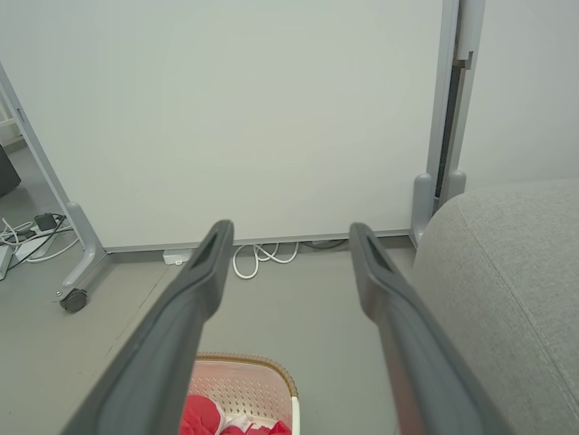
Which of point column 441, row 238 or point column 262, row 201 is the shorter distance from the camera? Point column 441, row 238 is nearer the lens.
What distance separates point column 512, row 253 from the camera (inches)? It's roughly 11.8in from the lens.
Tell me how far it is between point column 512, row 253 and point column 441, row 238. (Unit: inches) I get 4.2in.
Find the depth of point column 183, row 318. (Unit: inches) Its depth is about 2.8in.
